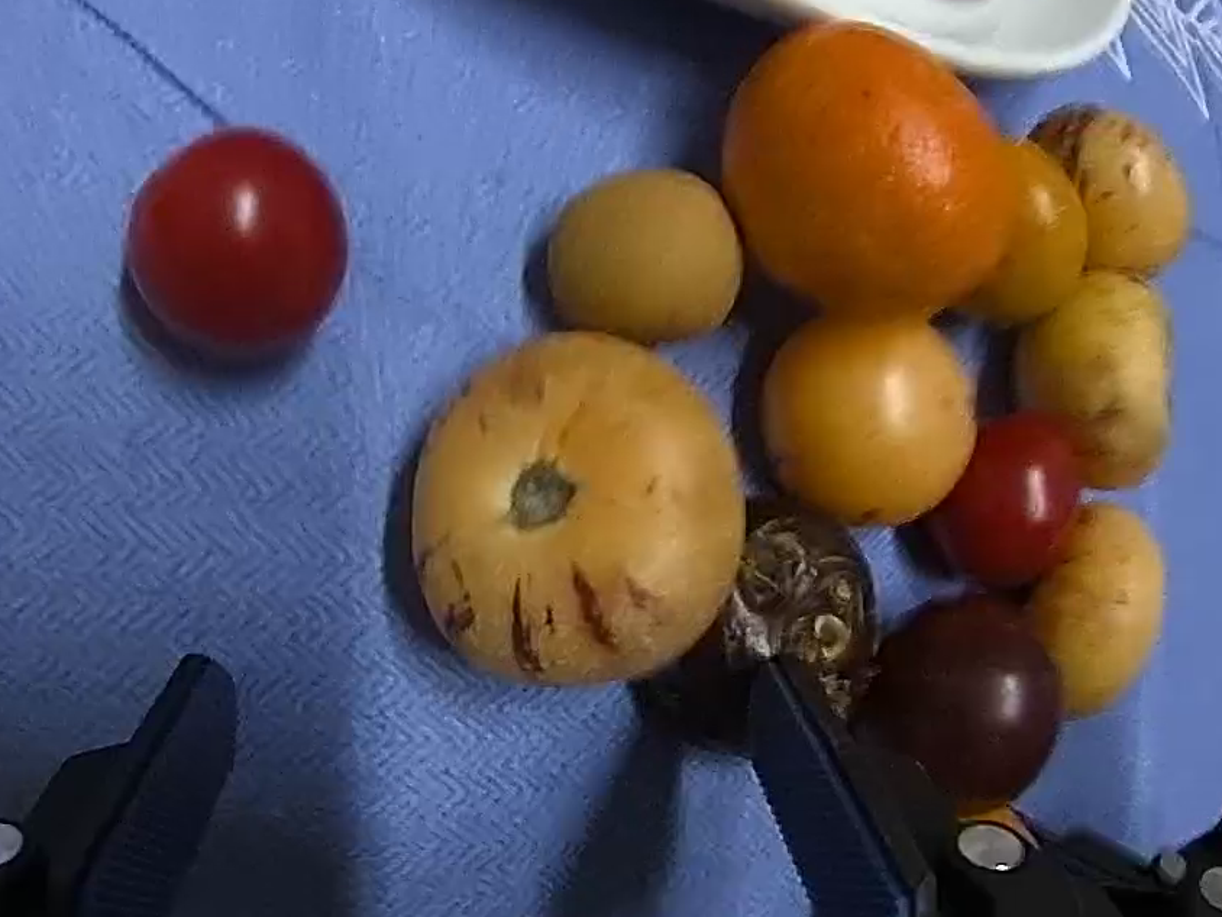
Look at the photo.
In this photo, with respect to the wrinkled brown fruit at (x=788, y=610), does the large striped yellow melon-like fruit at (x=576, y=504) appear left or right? Left.
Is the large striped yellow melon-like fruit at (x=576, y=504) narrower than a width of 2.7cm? No.
